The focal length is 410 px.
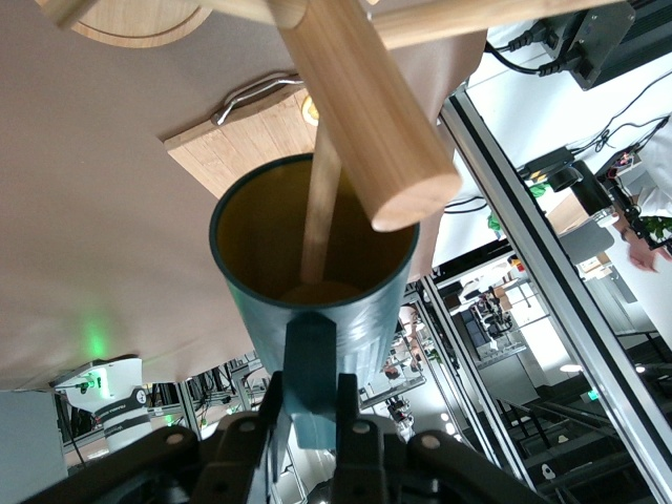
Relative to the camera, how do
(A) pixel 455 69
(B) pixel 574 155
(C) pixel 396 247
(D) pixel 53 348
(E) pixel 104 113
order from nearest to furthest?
(C) pixel 396 247
(E) pixel 104 113
(A) pixel 455 69
(D) pixel 53 348
(B) pixel 574 155

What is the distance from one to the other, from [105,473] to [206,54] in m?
0.373

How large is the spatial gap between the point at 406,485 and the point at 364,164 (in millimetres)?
85

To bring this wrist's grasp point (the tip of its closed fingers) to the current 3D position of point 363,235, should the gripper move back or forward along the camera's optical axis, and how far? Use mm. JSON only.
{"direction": "forward", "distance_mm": 42}

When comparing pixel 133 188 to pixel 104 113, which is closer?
pixel 104 113

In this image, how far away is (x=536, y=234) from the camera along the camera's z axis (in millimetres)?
517

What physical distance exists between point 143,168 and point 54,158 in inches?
3.51

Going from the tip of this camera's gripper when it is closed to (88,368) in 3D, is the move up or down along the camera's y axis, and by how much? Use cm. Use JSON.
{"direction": "down", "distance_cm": 22.6}

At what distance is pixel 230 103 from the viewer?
0.432 metres

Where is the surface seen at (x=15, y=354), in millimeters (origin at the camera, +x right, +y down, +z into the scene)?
(-654, 197, 814)

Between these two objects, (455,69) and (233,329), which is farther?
(233,329)

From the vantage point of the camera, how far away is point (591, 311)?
1.586 ft

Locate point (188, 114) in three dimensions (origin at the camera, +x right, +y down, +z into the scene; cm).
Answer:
(-16.0, -15.1, 43.1)

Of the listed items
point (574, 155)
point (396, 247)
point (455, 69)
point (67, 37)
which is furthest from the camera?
point (574, 155)

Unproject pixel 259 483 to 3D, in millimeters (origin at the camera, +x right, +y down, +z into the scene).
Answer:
(-19, 55, 97)

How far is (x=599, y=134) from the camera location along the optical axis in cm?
101.9

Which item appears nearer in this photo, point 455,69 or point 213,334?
point 455,69

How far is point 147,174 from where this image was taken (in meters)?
0.490

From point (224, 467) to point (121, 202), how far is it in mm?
510

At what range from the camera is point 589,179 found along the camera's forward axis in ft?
3.776

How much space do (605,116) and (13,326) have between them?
1.275 metres

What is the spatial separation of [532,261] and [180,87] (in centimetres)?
45.2

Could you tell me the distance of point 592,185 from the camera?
114.4cm

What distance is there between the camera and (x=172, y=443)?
0.349 ft

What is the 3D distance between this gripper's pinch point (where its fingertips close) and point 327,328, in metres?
0.051

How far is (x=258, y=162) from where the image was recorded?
0.530 m

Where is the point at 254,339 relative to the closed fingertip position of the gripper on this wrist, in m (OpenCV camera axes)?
(-0.025, -0.028, 0.005)
